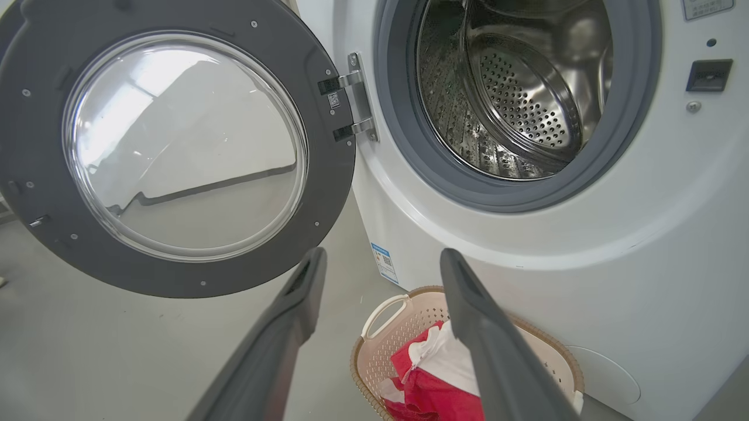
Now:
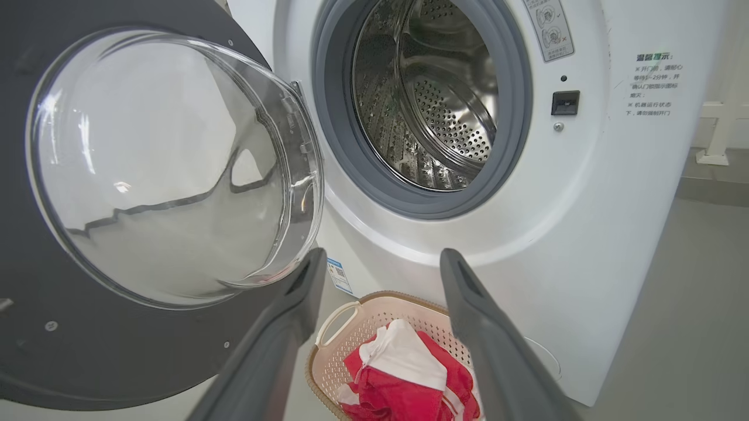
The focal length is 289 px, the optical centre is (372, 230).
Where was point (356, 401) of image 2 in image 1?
[400, 399]
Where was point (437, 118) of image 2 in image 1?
[504, 97]
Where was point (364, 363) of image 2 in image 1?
[413, 365]
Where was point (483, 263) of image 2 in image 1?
[562, 268]
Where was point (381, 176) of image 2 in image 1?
[441, 160]
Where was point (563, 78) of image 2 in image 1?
[710, 43]
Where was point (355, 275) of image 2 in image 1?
[403, 266]
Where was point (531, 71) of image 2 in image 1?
[663, 34]
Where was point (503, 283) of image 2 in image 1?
[584, 292]
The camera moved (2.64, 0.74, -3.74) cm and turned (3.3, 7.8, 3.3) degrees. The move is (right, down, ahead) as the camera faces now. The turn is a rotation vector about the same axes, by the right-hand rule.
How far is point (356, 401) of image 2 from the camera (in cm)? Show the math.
In image 1: (400, 399)
Lens distortion: small
Corrected for the turn = (400, 399) rotated by (-3.3, -7.8, -3.3) degrees = (371, 420)
Disparity in y = 420 - 401 = 19 px
Pixels from centre = 420 - 230 = 190 px
Depth = (focal length * move down - pixels from centre * move ahead) / disparity = (289 * 0.74 - 190 * (-3.74)) / 19 = (213.86 - (-710.6)) / 19 = 924.46 / 19 = 48.7 cm
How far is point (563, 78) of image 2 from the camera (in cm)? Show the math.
In image 1: (710, 43)
Lens distortion: too large to triangulate
Depth by eye: about 25.8 cm
